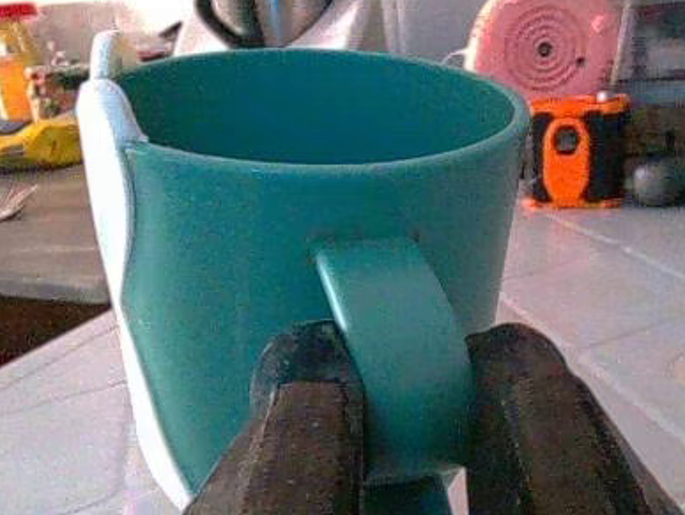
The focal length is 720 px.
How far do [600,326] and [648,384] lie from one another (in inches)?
2.57

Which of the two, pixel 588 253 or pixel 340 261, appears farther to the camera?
pixel 588 253

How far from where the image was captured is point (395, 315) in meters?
0.091

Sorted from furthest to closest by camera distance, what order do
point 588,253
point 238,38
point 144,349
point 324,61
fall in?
1. point 238,38
2. point 588,253
3. point 324,61
4. point 144,349

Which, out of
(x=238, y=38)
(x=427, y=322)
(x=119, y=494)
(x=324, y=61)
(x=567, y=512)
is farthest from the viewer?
(x=238, y=38)

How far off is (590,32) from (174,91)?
0.520 metres

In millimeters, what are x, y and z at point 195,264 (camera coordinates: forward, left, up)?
(108, 22, -1)

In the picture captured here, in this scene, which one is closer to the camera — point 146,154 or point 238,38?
point 146,154

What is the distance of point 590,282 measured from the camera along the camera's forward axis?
42.7cm

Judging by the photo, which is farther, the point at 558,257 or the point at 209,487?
the point at 558,257

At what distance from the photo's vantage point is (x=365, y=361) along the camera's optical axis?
0.086 m

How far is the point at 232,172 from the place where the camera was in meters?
0.099

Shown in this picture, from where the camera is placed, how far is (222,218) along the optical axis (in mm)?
102

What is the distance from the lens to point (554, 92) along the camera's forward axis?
61.0 cm

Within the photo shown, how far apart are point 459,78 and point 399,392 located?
0.102 meters

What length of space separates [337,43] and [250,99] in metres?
0.724

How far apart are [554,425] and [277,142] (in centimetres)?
12.5

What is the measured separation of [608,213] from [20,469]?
0.442 metres

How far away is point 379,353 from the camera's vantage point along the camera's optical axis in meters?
0.087

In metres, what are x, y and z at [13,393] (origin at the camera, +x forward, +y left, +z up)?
(0.369, 0.172, -0.071)

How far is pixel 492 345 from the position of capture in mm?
89

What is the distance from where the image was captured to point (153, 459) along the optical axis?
0.137 m

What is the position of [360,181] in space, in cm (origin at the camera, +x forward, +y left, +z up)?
(10.1, -0.2, 1.1)
